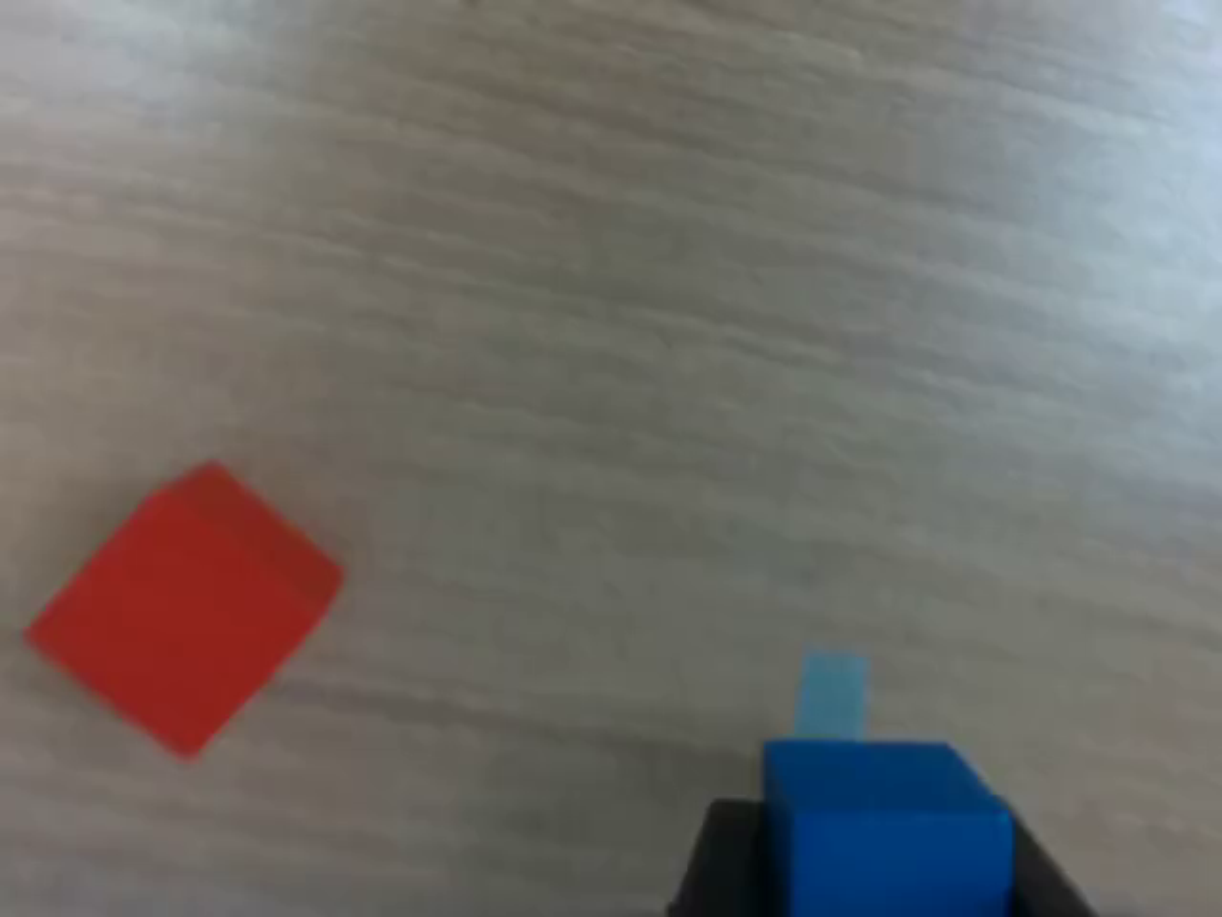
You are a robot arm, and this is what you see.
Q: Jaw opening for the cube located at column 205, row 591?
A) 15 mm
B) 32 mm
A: B) 32 mm
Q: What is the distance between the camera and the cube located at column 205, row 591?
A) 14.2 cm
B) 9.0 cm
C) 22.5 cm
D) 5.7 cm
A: A) 14.2 cm
